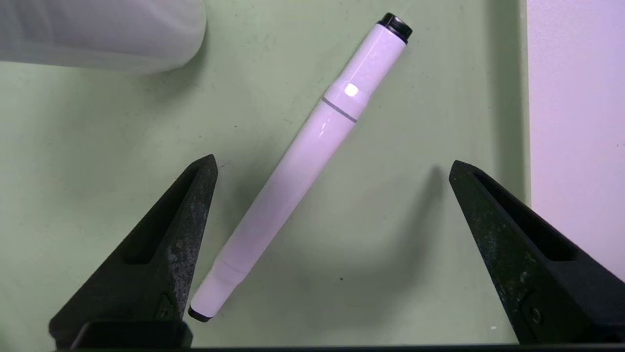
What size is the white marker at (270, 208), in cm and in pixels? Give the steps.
True size ≈ 15.2 cm
Edge pixels: (196, 319), (400, 19)
Apparent size = sqrt((400 - 196)^2 + (319 - 19)^2) = 363 px
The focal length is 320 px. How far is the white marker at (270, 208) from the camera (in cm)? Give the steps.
Depth = focal length * true size / apparent size = 320 * 15.2 / 363 = 13.4 cm
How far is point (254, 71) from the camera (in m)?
0.126
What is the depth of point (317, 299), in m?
0.162
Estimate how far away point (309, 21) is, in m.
0.120
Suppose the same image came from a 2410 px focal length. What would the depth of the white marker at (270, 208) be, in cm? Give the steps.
Depth = focal length * true size / apparent size = 2410 * 15.2 / 363 = 100.9 cm
